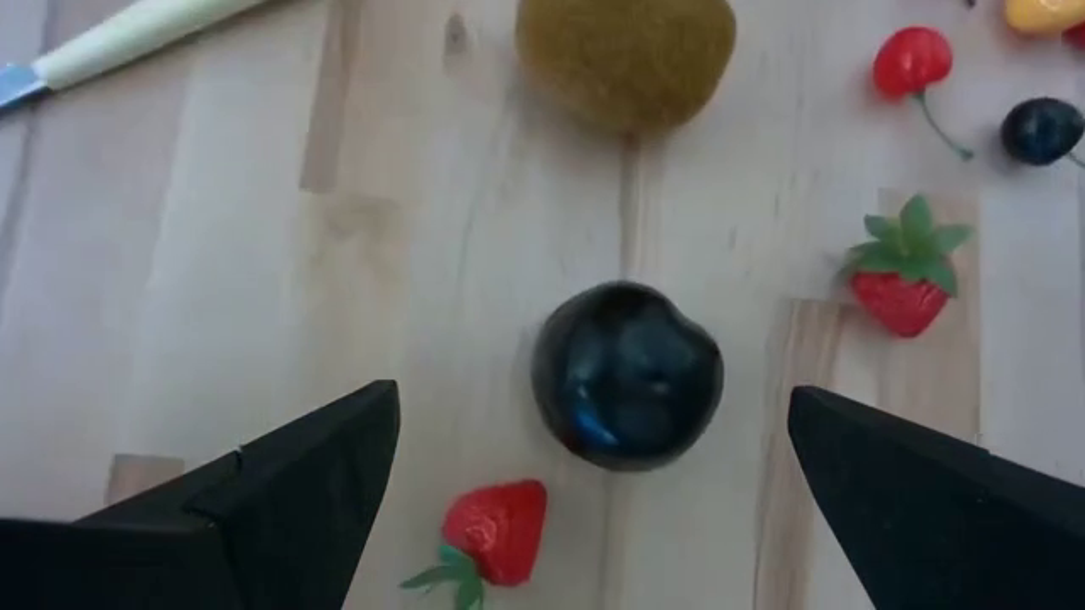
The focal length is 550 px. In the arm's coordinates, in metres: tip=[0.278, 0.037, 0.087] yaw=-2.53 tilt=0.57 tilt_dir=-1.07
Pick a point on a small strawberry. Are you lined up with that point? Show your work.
Small strawberry: pixel (494, 529)
Spot straight below the gripper: (574, 412)
Offset right in the picture ≈ -0.022 m
Offset up in the picture ≈ -0.033 m
Picture right, in the arm's axes = (cos(yaw), sin(yaw)) = (cos(-2.53), sin(-2.53)) = (-0.819, -0.574)
Picture up, in the arm's axes = (-sin(yaw), cos(yaw)) = (0.574, -0.819)
Move = offset right × picture right + offset up × picture up = -0.022 × (-0.819, -0.574) + (-0.033) × (0.574, -0.819) = (-0.001, 0.040) m
Goal = tip + move = (0.278, 0.037) + (-0.001, 0.040) = (0.277, 0.077) m
Distance to move = √((-0.001)² + 0.040²) = 0.040 m
Lined up (within 0.02 m)? 0.040 ≥ 0.02, so no
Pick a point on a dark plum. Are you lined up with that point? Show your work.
Dark plum: pixel (628, 373)
Spot straight below the gripper: (574, 412)
Offset right in the picture ≈ 0.014 m
Offset up in the picture ≈ 0.010 m
Picture right, in the arm's axes = (cos(yaw), sin(yaw)) = (cos(-2.53), sin(-2.53)) = (-0.819, -0.574)
Picture up, in the arm's axes = (-sin(yaw), cos(yaw)) = (0.574, -0.819)
Move = offset right × picture right + offset up × picture up = 0.014 × (-0.819, -0.574) + 0.010 × (0.574, -0.819) = (-0.006, -0.016) m
Goal = tip + move = (0.278, 0.037) + (-0.006, -0.016) = (0.272, 0.021) m
Distance to move = √((-0.006)² + (-0.016)²) = 0.017 m
Lined up (within 0.02 m)? 0.017 < 0.02, so yes
